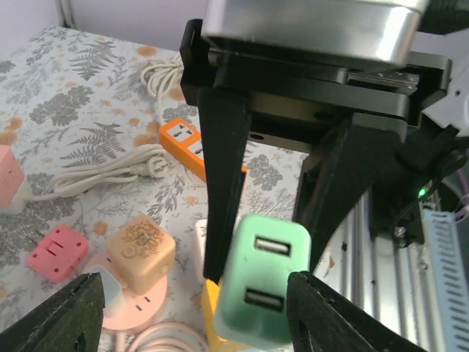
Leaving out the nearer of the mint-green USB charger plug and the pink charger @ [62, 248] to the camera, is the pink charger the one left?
yes
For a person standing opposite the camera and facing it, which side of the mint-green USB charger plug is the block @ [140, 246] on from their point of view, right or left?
right
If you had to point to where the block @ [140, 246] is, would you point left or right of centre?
left
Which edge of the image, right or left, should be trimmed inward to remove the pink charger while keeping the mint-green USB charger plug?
left
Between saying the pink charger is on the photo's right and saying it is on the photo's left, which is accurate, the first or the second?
the second
